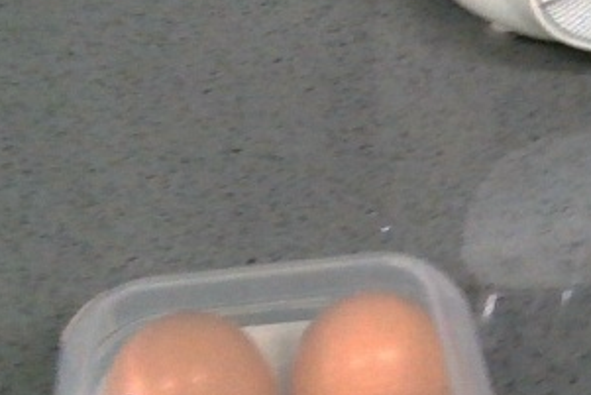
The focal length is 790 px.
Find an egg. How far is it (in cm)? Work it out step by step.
Location: (368, 388)
Endpoints: (291, 390), (445, 360)
Size in pixels = sqrt((445 - 291)**2 + (390 - 360)**2) = 157 px
Real size ~ 3.7 cm
Distance from the camera = focal length * real size / size in pixels = 790 * 3.7 / 157 = 18.6 cm
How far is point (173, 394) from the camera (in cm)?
16.8
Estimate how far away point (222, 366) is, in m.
0.17
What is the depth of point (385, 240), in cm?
28.0
